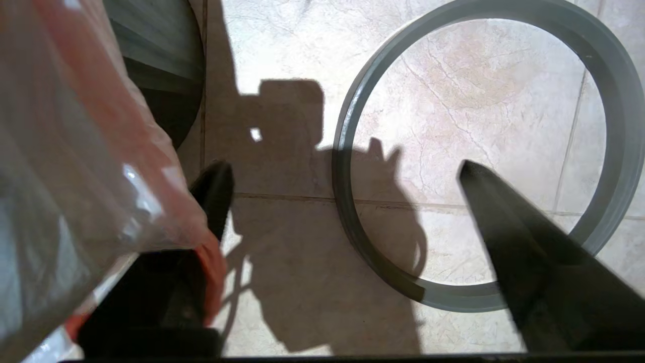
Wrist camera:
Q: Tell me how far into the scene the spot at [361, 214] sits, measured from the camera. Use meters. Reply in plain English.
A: The spot at [361, 214] is at a depth of 0.275 m.
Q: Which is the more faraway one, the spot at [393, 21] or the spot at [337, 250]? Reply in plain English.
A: As for the spot at [393, 21] and the spot at [337, 250], the farther away is the spot at [337, 250].
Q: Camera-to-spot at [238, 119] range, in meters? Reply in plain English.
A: Relative to the camera, the spot at [238, 119] sits at a depth of 0.246 m.
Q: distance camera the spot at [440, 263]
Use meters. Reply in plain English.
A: The spot at [440, 263] has a depth from the camera of 0.292 m.
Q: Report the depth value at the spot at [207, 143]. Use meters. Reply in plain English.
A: The spot at [207, 143] has a depth from the camera of 0.247 m.
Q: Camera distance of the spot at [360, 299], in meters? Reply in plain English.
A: Measured from the camera, the spot at [360, 299] is 0.292 m away.
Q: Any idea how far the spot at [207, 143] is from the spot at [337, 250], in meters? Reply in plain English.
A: The spot at [207, 143] and the spot at [337, 250] are 0.137 m apart.
